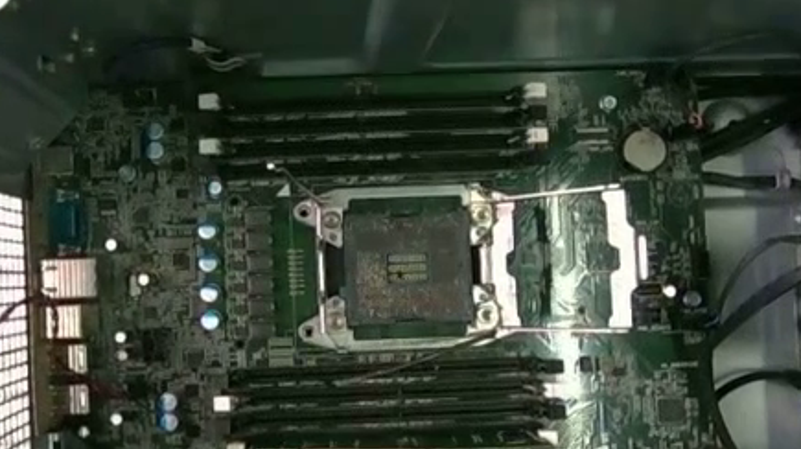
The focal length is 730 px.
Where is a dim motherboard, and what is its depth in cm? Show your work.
Pixel: (409, 264)
Edge pixels: (48, 355), (696, 348)
Size in pixels = √((696 − 48)² + (355 − 348)²) = 648 px
True size ≈ 29.9 cm
Depth = focal length × true size ÷ size in pixels = 730 × 29.9 ÷ 648 = 33.7 cm
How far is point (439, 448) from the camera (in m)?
0.335
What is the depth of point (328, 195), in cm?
34.0
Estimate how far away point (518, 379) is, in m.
0.337
